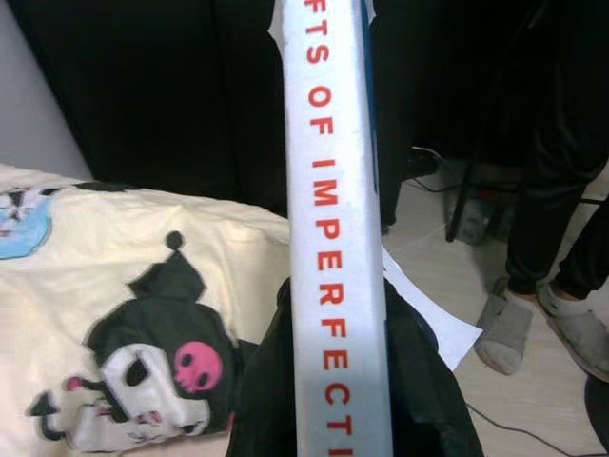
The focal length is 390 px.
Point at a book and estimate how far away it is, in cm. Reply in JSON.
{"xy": [343, 411], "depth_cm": 6.1}
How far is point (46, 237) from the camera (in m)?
0.40
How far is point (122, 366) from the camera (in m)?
0.29
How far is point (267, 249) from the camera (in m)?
0.38
